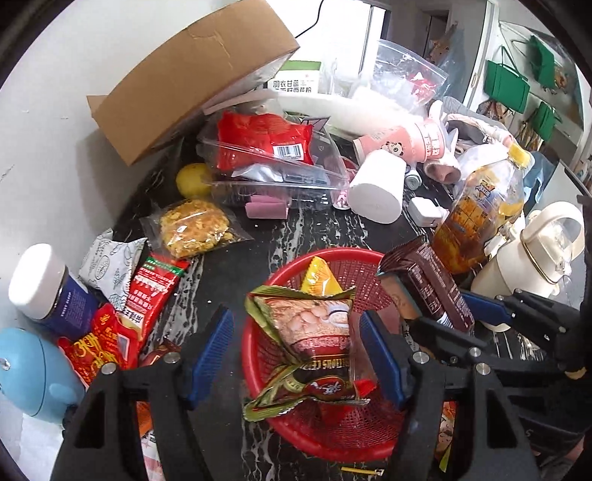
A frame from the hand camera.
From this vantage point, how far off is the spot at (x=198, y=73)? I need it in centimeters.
roughly 17.4 cm
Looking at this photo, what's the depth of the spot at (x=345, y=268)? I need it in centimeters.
roughly 21.1 cm
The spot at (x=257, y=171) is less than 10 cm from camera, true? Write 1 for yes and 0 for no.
0
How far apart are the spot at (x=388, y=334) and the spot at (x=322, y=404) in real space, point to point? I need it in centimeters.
roughly 10.8 cm
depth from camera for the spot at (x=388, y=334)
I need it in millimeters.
roughly 90 mm
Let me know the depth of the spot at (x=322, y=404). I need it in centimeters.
roughly 14.9 cm
